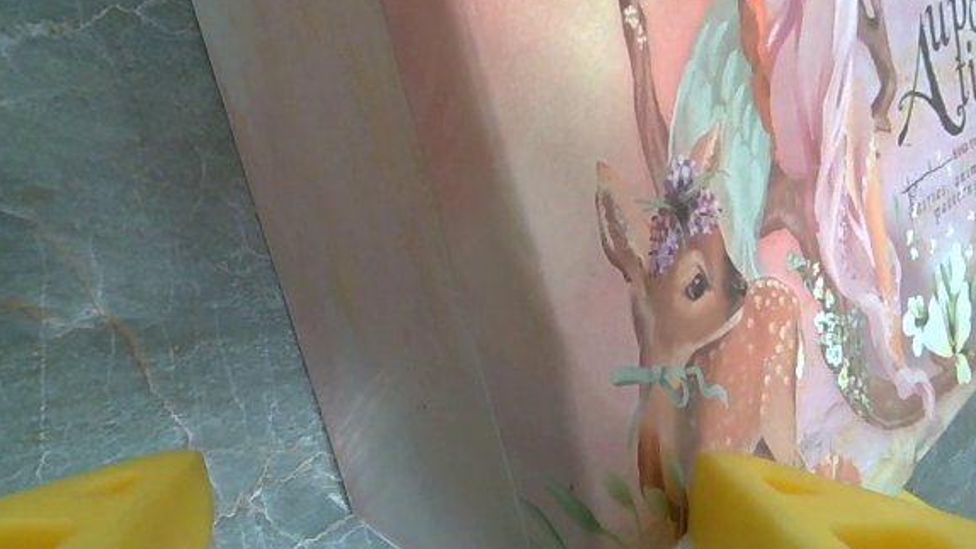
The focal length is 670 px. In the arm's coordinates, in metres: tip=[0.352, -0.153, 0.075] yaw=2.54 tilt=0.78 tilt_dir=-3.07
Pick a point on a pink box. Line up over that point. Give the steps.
Pink box: pixel (609, 114)
Spot straight below the gripper: (265, 397)
Offset right in the image ≈ 0.010 m
Offset up in the image ≈ 0.049 m
Image right, in the arm's axes = (cos(yaw), sin(yaw)) = (cos(2.54), sin(2.54)) = (-0.824, 0.566)
Image up, in the arm's axes = (-sin(yaw), cos(yaw)) = (-0.566, -0.824)
Move = offset right · image right + offset up · image up = 0.010 · (-0.824, 0.566) + 0.049 · (-0.566, -0.824) = (-0.036, -0.035) m
Target = tip + move = (0.352, -0.153) + (-0.036, -0.035) = (0.316, -0.188) m
Length of the move = √((-0.036)² + (-0.035)²) = 0.050 m
Lined up already (within 0.02 m)? 0.050 ≥ 0.02, so no
